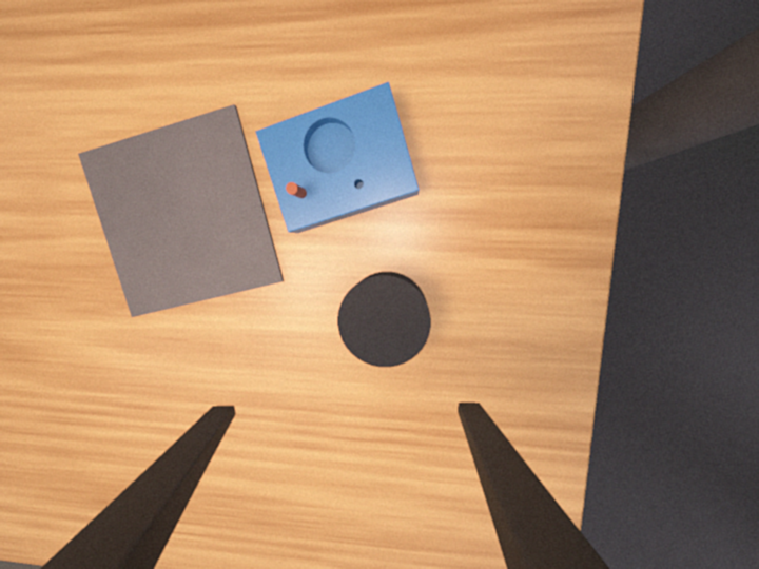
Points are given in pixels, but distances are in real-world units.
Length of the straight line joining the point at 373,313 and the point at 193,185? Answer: approx. 135mm
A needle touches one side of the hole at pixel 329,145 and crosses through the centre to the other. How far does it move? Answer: approx. 28mm
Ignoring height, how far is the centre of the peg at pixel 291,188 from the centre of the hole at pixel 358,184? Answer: approx. 32mm
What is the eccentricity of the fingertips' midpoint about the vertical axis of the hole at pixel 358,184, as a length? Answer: approx. 85mm
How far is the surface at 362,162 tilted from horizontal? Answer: approx. 0°
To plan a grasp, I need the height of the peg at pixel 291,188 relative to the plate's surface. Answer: approx. 14mm
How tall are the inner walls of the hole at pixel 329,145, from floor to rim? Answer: approx. 8mm
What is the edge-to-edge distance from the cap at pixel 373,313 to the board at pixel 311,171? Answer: approx. 36mm
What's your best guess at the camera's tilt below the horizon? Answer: approx. 81°
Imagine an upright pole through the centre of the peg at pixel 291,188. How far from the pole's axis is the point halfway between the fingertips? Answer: approx. 89mm
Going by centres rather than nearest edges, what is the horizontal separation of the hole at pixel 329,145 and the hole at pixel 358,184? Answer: approx. 25mm
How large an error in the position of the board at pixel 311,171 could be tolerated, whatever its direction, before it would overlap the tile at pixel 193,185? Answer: approx. 13mm
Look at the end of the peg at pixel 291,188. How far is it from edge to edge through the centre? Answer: approx. 6mm
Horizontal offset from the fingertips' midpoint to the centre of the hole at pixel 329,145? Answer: approx. 107mm
